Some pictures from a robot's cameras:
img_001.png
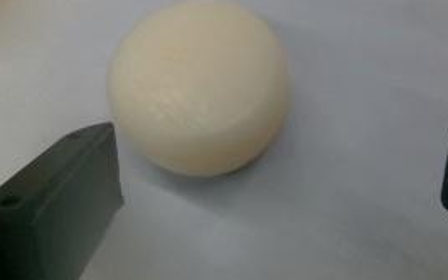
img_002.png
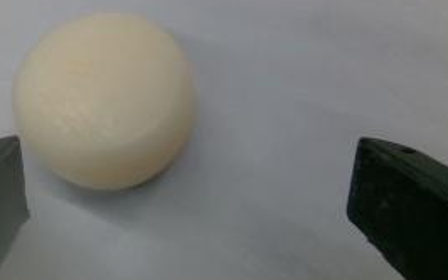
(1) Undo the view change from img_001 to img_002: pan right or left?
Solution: left
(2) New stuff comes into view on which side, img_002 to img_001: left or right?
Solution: left
